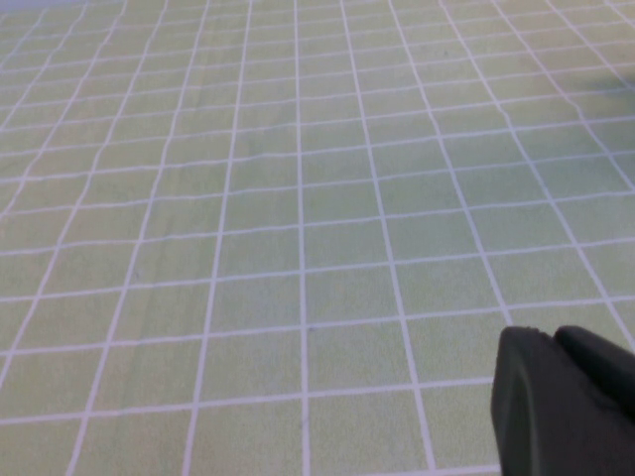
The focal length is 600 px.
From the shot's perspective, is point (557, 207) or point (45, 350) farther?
point (557, 207)

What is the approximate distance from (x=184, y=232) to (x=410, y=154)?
0.547ft

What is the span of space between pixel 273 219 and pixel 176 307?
0.088 m

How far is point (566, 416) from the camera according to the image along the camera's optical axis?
3.21 inches

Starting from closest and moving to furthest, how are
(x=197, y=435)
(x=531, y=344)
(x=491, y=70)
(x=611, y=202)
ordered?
(x=531, y=344) → (x=197, y=435) → (x=611, y=202) → (x=491, y=70)

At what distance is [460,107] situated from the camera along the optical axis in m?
0.469

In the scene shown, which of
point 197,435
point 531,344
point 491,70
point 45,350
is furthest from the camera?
point 491,70

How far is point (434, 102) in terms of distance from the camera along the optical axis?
479mm

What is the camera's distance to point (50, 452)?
26.7 centimetres

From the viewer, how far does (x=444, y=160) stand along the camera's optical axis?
417 millimetres

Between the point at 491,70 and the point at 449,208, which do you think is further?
the point at 491,70

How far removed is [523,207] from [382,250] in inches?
3.72

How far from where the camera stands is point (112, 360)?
304 millimetres

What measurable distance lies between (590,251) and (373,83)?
0.245m

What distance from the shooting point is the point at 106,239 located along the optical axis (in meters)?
0.377

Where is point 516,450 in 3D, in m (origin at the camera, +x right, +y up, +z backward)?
(0.033, -0.033, -0.100)

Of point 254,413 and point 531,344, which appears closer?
point 531,344

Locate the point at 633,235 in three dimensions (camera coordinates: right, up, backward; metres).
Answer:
(0.182, 0.009, -0.345)

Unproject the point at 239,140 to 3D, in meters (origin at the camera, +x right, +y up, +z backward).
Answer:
(-0.056, 0.084, -0.456)

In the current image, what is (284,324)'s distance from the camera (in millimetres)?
313

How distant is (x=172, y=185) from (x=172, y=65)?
200 mm

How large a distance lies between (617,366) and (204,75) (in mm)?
504

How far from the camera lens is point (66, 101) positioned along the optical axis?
0.523 metres
